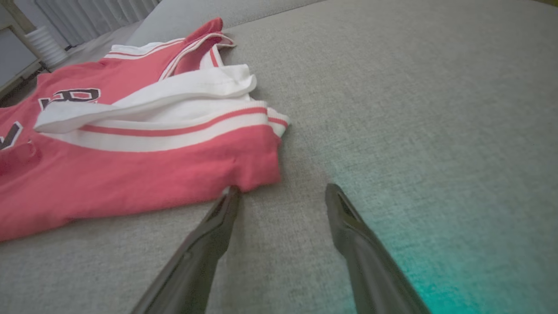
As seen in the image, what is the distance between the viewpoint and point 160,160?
111 millimetres

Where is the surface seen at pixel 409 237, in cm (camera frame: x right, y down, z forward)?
(4.9, 2.4, 8.1)

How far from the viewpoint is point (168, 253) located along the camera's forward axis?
94 millimetres

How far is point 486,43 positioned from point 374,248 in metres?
0.177

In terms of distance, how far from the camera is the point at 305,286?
78 mm

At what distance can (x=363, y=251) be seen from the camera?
7.1 cm

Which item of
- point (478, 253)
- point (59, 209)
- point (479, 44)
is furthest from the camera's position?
point (479, 44)

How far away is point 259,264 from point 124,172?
0.086 metres

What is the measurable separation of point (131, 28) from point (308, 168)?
11.484 feet

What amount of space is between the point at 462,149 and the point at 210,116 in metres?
0.122

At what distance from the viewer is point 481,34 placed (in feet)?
0.492

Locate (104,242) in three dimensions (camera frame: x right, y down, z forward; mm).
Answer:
(-86, 33, 103)

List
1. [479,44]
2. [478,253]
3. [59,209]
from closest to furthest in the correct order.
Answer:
[478,253] < [59,209] < [479,44]

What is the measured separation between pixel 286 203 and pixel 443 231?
0.062 meters

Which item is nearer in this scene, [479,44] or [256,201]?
[256,201]

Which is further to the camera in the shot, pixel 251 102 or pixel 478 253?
pixel 251 102

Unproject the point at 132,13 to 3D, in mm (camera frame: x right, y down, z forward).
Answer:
(-1927, -2108, 2694)

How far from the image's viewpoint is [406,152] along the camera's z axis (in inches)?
3.96

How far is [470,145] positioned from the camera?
97 millimetres

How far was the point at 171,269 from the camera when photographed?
64 mm

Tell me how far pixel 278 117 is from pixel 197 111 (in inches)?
1.86

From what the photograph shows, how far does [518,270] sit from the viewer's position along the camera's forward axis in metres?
0.069

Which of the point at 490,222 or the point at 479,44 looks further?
the point at 479,44
